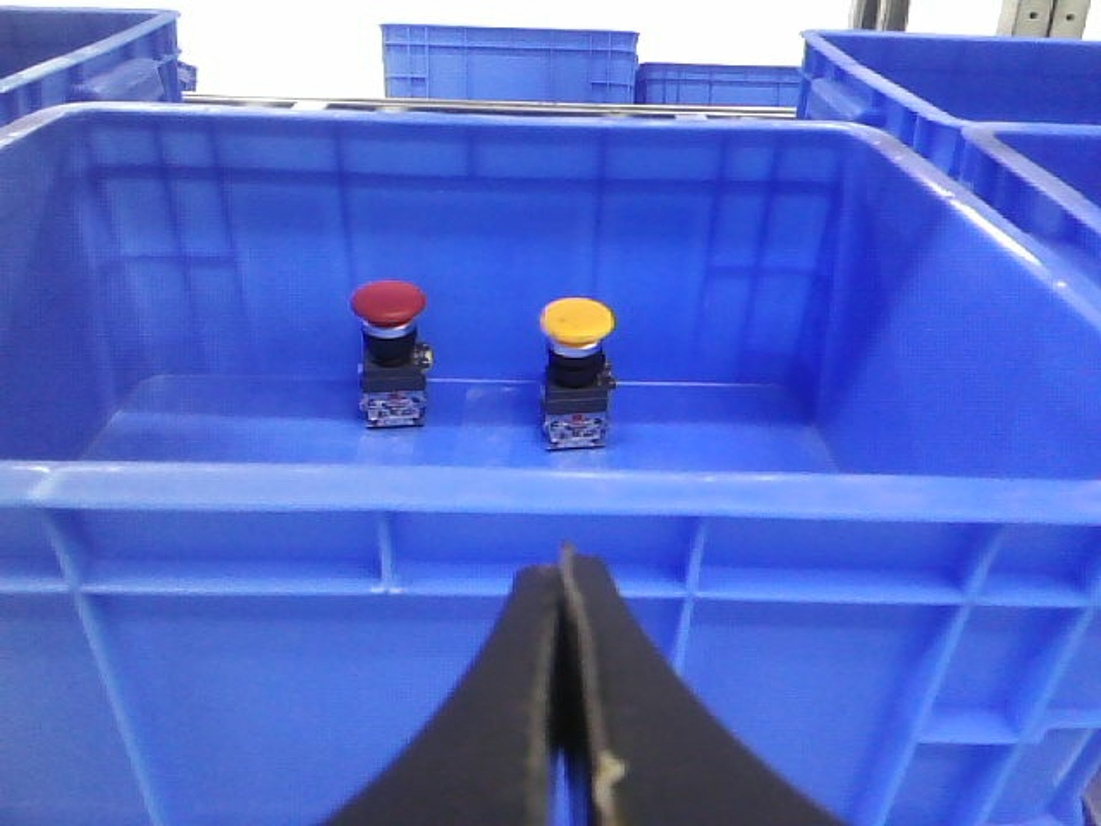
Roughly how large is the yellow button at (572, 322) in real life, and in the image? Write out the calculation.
Physical size ~ 3.8 cm
Opposite edges: (541, 322), (615, 322)
Size in pixels = 615 - 541 = 74 px
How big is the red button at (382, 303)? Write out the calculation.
Physical size ~ 3.8 cm
Opposite edges: (351, 303), (425, 303)
Size in pixels = 425 - 351 = 74 px
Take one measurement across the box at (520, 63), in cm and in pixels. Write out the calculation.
Physical size ~ 43.6 cm
Opposite edges: (385, 60), (636, 67)
Size in pixels = sqrt((636 - 385)**2 + (67 - 60)**2) = 251 px
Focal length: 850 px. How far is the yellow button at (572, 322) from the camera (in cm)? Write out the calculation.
Distance from the camera = focal length * physical size / size in pixels = 850 * 3.8 / 74 = 43.6 cm
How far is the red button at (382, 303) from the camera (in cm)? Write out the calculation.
Distance from the camera = focal length * physical size / size in pixels = 850 * 3.8 / 74 = 43.6 cm
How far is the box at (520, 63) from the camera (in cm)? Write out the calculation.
Distance from the camera = focal length * physical size / size in pixels = 850 * 43.6 / 251 = 147.6 cm
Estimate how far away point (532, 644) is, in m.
0.089
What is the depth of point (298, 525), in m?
0.186
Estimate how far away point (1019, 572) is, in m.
0.198
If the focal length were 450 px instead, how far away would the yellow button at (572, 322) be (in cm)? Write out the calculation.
Distance from the camera = focal length * physical size / size in pixels = 450 * 3.8 / 74 = 23.1 cm
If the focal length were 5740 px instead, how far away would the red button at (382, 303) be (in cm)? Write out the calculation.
Distance from the camera = focal length * physical size / size in pixels = 5740 * 3.8 / 74 = 294.8 cm
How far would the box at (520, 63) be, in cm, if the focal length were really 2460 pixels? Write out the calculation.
Distance from the camera = focal length * physical size / size in pixels = 2460 * 43.6 / 251 = 427.3 cm
